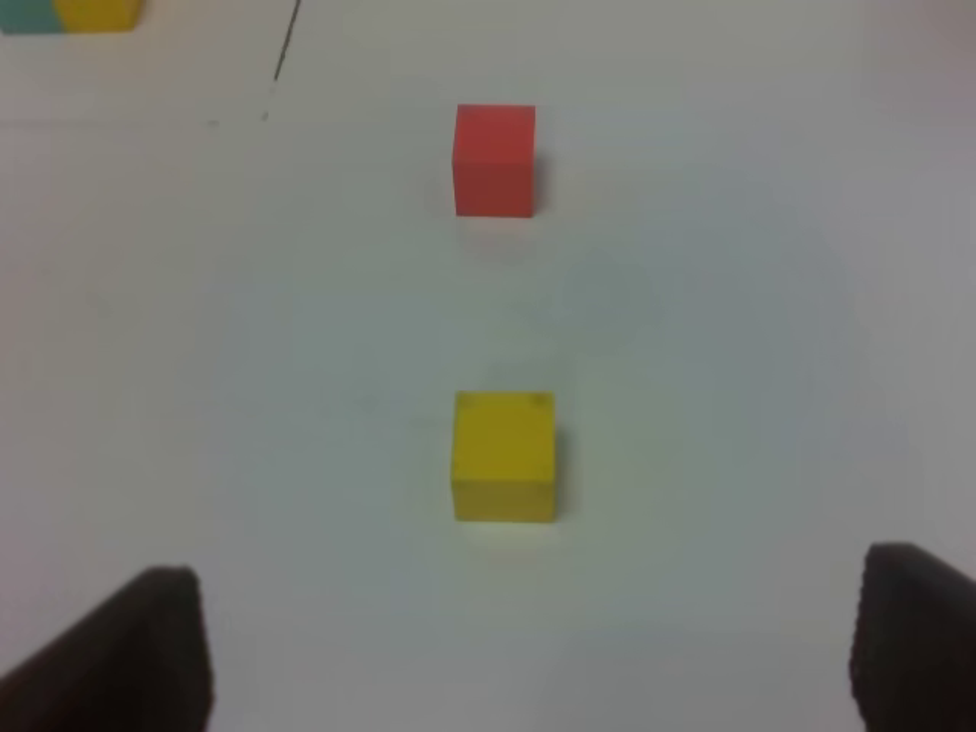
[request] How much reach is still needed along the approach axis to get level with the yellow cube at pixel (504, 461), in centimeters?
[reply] approximately 21.1 cm
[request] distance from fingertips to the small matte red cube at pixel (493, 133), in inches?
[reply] approximately 14.4 in
